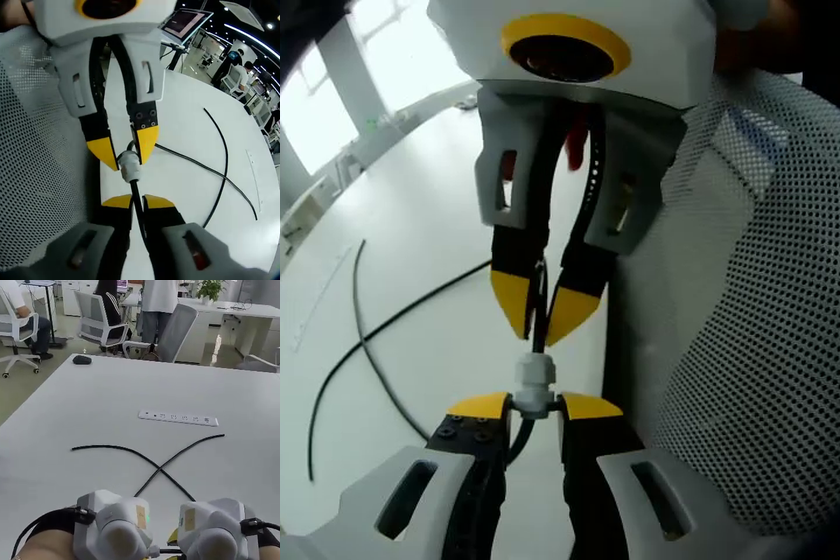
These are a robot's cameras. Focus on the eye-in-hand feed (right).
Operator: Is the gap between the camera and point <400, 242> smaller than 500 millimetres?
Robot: yep
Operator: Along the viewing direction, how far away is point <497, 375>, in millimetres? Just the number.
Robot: 219
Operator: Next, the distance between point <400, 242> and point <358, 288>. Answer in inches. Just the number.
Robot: 4.8
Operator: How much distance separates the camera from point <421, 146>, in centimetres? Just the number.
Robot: 85.6
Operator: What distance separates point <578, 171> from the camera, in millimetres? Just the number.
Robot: 417
